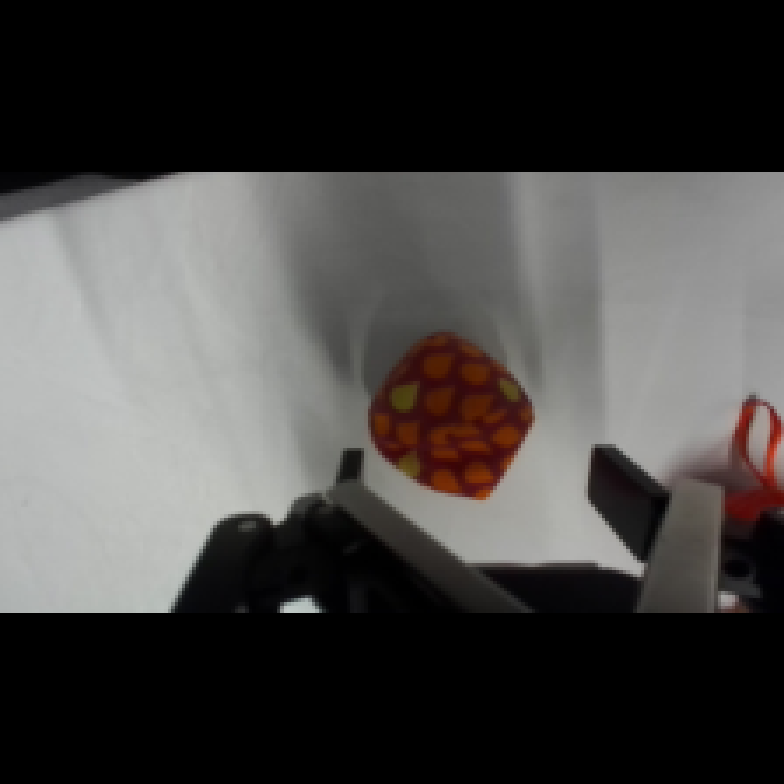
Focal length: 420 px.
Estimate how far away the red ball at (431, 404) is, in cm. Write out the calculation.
Actual size ≈ 6.0 cm
Edge pixels: (387, 375), (512, 458)
Apparent size = √((512 − 387)² + (458 − 375)²) = 150 px
Distance from the camera = focal length × actual size / apparent size = 420 × 6.0 / 150 = 16.8 cm
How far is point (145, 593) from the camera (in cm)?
24.8
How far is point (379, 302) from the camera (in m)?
0.196
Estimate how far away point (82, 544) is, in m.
0.238
